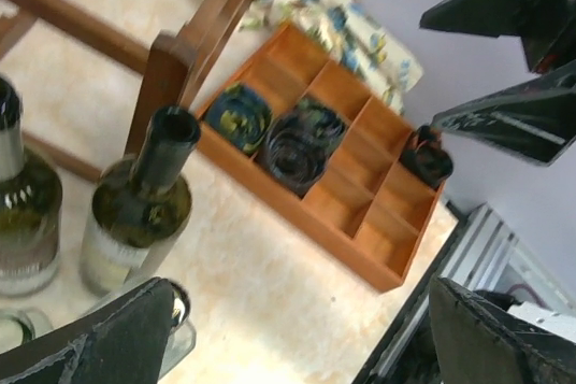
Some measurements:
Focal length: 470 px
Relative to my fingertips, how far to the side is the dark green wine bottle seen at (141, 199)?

left by 111 mm

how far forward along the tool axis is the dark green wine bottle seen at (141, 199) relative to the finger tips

142 mm

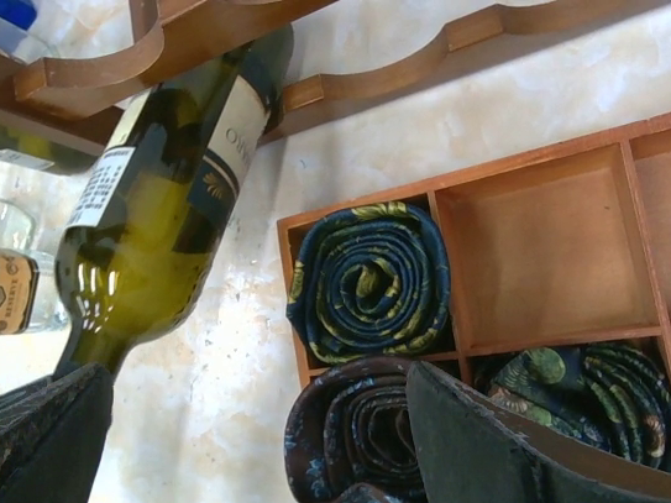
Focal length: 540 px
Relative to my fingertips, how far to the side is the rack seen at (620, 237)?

right by 179 mm

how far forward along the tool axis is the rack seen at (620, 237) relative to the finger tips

115 mm

